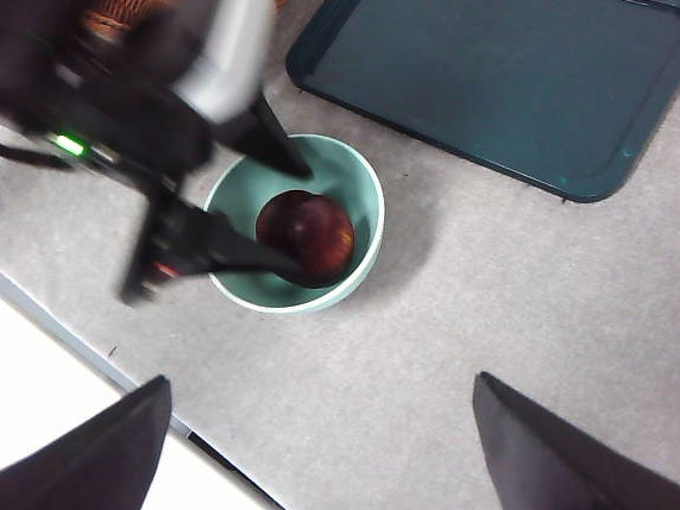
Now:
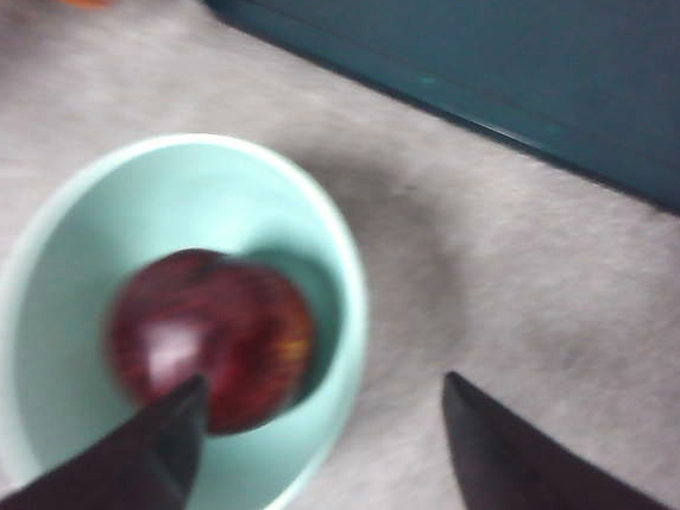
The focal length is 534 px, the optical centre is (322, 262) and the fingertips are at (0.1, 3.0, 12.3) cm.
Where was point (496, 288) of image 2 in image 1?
[449, 223]
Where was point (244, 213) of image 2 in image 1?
[316, 181]
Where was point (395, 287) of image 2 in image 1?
[397, 222]
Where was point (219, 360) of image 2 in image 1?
[314, 234]
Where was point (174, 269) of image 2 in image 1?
[289, 196]
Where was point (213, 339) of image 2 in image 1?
[311, 224]
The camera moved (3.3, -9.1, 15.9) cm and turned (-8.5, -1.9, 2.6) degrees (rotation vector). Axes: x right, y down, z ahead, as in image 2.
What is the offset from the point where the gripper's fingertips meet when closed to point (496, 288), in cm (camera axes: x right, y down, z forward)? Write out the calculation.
In image 1: (449, 223)
Lens distortion: small
With the camera's turn undone = (449, 223) rotated by (8.5, 1.9, -2.6) degrees = (467, 135)
Parallax in y = 135 - 288 = -153 px
Pixels from centre = 135 - 262 = -127 px
Depth = (focal length * move down - pixels from centre * move ahead) / parallax = (534 * (-9.1) - (-127) * 15.9) / (-153) = (-4859.4 - (-2019.3)) / (-153) = -2840.1 / (-153) = 18.6 cm
Right of the camera = (x - centre x) * depth / focal length = (496 - 322) * 18.6 / 534 = 6.1 cm
Down from the camera = (y - centre y) * depth / focal length = (288 - 262) * 18.6 / 534 = 0.9 cm
Offset = (right, down, depth) - fingertips = (6.1, 0.9, 18.6) - (0.1, 3.0, 12.3) = (6.0, -2.1, 6.3) cm
Between the fingers? no
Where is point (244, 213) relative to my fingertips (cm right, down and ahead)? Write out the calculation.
In image 1: (316, 181)
Lens distortion: small
With the camera's turn undone = (316, 181) rotated by (8.5, 1.9, -2.6) degrees = (328, 97)
Parallax in y = 97 - 213 = -116 px
Pixels from centre = 97 - 262 = -165 px
Depth = (focal length * move down - pixels from centre * move ahead) / parallax = (534 * (-9.1) - (-165) * 15.9) / (-116) = (-4859.4 - (-2623.5)) / (-116) = -2235.9 / (-116) = 19.3 cm
Right of the camera = (x - centre x) * depth / focal length = (244 - 322) * 19.3 / 534 = -2.8 cm
Down from the camera = (y - centre y) * depth / focal length = (213 - 262) * 19.3 / 534 = -1.8 cm
Offset = (right, down, depth) - fingertips = (-2.8, -1.8, 19.3) - (0.1, 3.0, 12.3) = (-2.9, -4.8, 7.0) cm
Between the fingers? no
